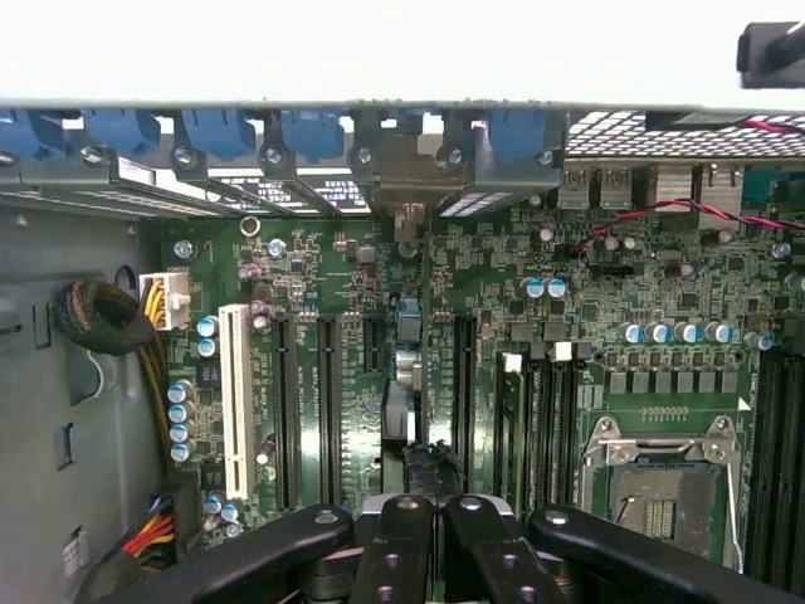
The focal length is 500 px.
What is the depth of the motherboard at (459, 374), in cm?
23.3
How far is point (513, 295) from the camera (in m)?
0.225
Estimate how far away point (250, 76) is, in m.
0.070
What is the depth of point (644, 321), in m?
0.227
